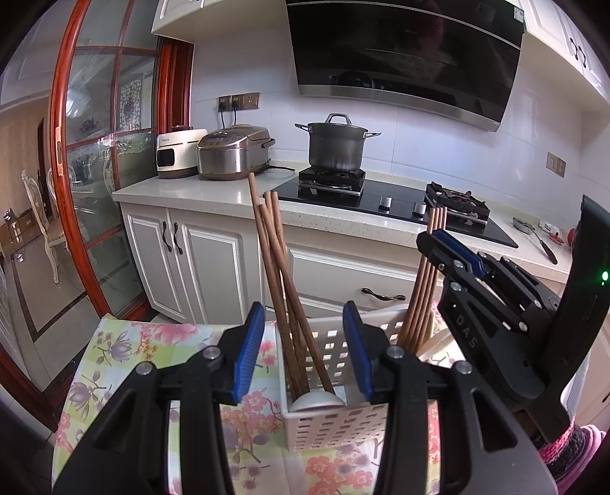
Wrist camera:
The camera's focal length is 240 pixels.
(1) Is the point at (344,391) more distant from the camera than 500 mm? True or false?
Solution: false
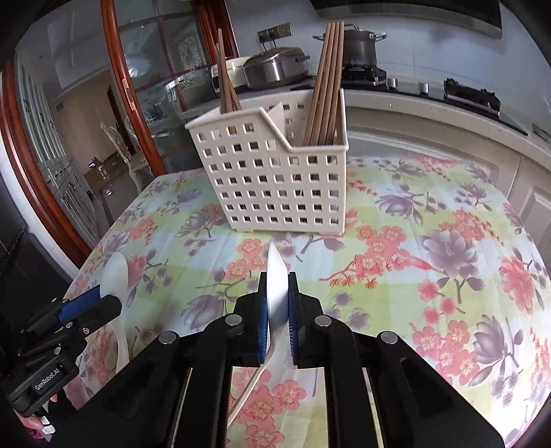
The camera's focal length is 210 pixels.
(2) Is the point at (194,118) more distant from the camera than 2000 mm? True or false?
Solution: false
